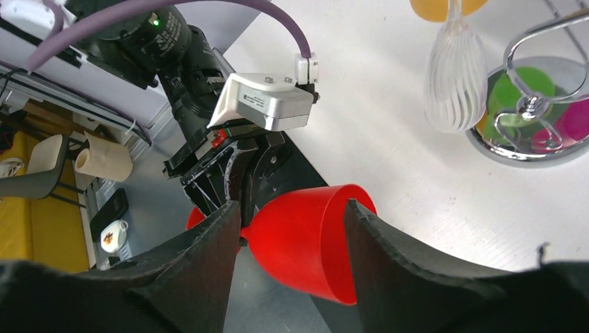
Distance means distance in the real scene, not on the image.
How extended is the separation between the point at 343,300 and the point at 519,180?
313mm

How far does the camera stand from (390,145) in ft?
1.523

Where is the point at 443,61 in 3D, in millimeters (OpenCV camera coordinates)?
(106, -77, 212)

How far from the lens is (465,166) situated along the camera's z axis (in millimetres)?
402

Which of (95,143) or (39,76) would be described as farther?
(95,143)

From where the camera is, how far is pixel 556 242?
0.335m

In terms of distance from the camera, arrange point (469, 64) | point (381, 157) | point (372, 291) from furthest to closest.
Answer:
point (381, 157) > point (469, 64) > point (372, 291)

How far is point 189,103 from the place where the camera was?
0.256 m

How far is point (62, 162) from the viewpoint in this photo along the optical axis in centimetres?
197.2

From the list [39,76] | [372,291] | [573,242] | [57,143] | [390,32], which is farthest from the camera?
[57,143]

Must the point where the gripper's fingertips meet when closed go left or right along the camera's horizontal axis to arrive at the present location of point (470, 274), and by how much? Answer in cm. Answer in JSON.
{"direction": "right", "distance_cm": 3.6}

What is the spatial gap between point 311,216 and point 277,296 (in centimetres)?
33.9

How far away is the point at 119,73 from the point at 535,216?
48.0 cm

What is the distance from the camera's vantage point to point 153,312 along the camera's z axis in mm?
57

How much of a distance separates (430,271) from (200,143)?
0.213 metres

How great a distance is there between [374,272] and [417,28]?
20.32 inches

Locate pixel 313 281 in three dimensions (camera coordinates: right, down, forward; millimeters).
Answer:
(12, 73, 194)

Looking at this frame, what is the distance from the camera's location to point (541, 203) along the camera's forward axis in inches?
13.82

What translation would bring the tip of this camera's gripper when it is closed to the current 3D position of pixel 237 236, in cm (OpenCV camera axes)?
(-2.5, 1.3, -1.1)

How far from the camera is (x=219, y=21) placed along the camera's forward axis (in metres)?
0.726

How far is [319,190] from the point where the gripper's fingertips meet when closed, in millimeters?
70

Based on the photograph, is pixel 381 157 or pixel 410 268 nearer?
pixel 410 268

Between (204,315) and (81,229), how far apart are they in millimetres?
2821

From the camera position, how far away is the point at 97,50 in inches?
10.21

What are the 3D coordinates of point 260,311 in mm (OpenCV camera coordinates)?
(-58, 236, 493)

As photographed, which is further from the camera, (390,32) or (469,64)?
(390,32)

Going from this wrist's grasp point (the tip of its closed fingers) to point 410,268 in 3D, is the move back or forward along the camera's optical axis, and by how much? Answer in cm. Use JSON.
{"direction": "back", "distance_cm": 8.1}
